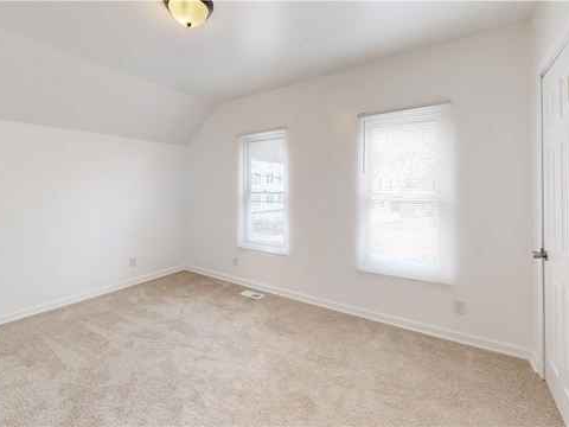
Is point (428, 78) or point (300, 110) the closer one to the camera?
point (428, 78)

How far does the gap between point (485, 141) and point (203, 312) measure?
124 inches

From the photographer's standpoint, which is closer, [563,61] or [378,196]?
[563,61]

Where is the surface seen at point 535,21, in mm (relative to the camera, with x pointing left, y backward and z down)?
(-1832, -2210, -1405)

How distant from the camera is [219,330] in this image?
2.77 m

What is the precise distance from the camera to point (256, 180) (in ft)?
13.3

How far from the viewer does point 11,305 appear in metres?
2.88

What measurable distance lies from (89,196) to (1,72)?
1.52m

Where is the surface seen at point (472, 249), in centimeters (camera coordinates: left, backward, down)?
(-161, -257, 31)

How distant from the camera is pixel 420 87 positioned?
2.75 meters

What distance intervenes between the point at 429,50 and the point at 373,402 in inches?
115

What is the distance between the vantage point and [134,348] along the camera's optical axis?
2414 mm

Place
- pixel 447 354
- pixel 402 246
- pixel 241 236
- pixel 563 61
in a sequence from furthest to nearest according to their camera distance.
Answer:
1. pixel 241 236
2. pixel 402 246
3. pixel 447 354
4. pixel 563 61

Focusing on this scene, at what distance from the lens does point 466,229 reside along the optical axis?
2588 millimetres

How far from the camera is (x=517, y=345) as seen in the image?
2.41m

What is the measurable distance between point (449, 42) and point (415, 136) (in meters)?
0.84

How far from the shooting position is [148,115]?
12.4 feet

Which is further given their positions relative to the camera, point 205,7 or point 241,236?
point 241,236

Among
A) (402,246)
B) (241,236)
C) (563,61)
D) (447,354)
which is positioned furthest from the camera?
(241,236)

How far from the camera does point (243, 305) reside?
3.37 metres

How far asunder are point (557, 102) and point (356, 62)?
5.61 ft

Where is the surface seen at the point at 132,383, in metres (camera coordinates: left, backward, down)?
(1.07, -1.96, 1.19)

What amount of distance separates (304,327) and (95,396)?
1765 mm
